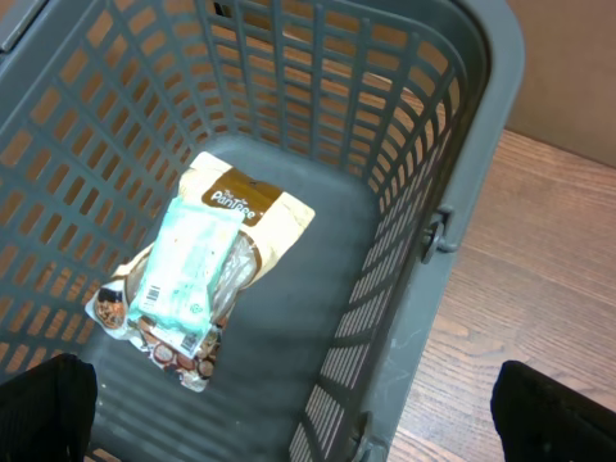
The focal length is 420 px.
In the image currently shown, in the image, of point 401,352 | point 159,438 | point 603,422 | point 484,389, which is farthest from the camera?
point 484,389

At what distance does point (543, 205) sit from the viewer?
0.498m

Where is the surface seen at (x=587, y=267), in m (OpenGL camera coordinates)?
(0.309, -0.041, -0.474)

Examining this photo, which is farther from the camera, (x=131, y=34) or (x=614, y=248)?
(x=614, y=248)

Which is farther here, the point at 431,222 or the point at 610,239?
the point at 610,239

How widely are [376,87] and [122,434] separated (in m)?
0.404

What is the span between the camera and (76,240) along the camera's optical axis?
36.0 centimetres

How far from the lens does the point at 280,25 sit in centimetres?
32.1

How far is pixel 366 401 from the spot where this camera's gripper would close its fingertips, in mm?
103

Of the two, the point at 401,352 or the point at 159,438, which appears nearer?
the point at 401,352

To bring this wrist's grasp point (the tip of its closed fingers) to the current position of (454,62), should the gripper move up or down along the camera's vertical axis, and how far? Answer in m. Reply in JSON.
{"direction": "up", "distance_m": 0.140}

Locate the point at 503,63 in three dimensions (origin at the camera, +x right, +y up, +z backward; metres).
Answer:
(0.105, 0.090, -0.227)

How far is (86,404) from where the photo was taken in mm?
96

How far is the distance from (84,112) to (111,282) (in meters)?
0.179

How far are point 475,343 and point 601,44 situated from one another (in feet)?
1.032

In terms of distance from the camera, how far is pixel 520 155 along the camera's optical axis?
51.8 cm

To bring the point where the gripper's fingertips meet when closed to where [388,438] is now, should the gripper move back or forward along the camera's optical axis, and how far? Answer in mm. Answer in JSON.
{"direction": "forward", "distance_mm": 82}

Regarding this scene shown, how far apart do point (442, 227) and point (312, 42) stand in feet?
0.658

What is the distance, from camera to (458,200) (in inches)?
8.00

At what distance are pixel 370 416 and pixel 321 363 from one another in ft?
0.816

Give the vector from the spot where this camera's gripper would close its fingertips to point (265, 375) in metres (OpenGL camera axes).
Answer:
(-0.039, -0.113, -0.325)

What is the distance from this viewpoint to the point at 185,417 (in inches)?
16.14

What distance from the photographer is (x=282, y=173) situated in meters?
0.488

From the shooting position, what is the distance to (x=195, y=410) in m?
0.412

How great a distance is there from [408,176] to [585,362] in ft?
0.945

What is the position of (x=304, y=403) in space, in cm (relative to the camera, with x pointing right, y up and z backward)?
(-0.4, -17.0, -40.8)

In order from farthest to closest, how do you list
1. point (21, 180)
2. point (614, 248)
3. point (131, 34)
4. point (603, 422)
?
1. point (614, 248)
2. point (131, 34)
3. point (21, 180)
4. point (603, 422)
